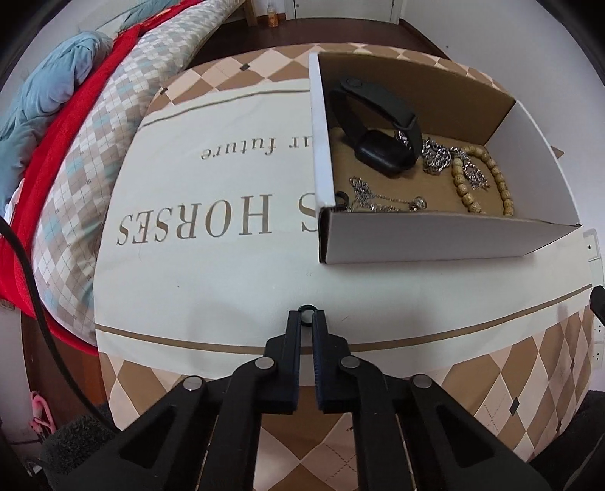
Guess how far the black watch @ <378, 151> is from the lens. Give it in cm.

14.8

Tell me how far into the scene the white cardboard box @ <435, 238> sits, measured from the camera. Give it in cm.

9.4

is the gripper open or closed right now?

almost fully closed

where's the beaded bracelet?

it's in the open cardboard box, to the right of the black watch.

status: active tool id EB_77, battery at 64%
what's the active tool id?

the active tool id is EB_77.

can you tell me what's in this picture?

a black gripper is over a table with a printed cloth, where an open box holds a black watch, a beaded bracelet and some silver chains, with a bed off to the left.

